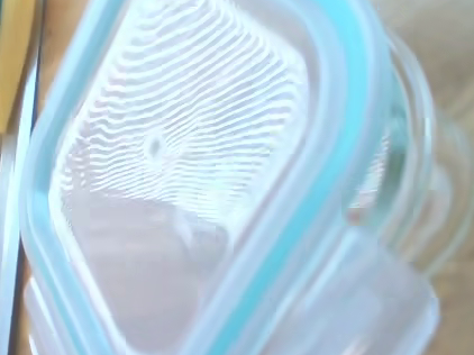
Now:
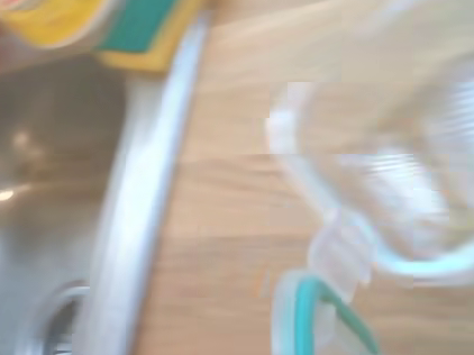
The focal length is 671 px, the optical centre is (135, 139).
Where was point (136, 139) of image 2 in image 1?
out of view
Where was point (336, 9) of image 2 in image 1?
hidden
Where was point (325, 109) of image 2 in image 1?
hidden
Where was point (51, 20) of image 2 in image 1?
out of view
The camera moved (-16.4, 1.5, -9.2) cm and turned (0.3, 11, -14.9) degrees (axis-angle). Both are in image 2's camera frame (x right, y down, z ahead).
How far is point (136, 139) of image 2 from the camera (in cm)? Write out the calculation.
Match in image 1: out of view, so can't triangulate
Estimated depth ≈ 45.6 cm
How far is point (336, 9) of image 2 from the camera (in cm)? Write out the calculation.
Match in image 1: hidden, so can't triangulate
Estimated depth ≈ 40.8 cm
